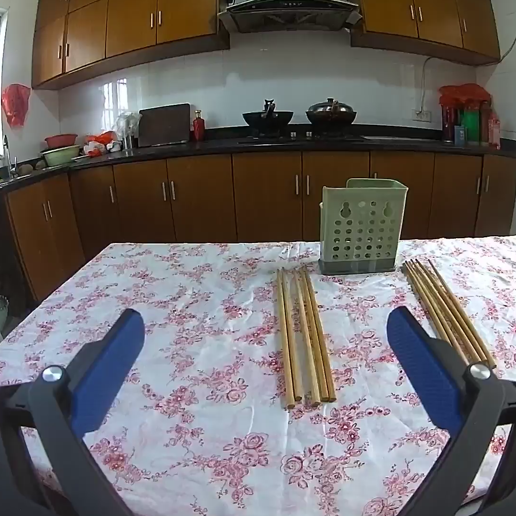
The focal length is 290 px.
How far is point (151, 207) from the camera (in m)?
1.662
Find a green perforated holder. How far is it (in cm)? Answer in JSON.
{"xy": [360, 229], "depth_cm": 43.7}
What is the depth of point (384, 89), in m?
1.871
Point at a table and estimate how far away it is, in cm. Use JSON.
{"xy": [193, 453], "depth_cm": 18.0}
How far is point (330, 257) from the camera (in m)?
0.455
